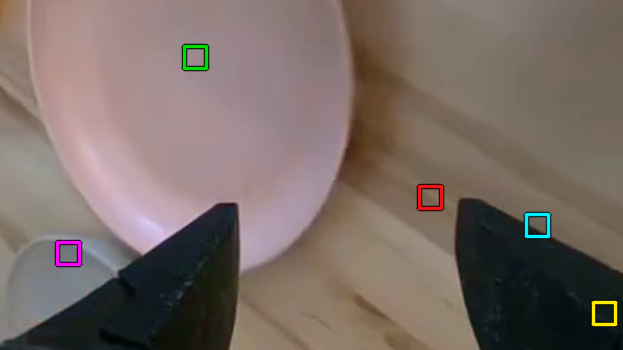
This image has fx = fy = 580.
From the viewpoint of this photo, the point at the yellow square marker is 3 inches away.
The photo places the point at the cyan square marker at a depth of 9 inches.
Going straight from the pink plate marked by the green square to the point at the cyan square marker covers 7 inches.
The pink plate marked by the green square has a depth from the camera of 11 inches.
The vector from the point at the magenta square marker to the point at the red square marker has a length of 10 inches.
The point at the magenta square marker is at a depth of 15 inches.
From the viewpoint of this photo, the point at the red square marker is 9 inches away.
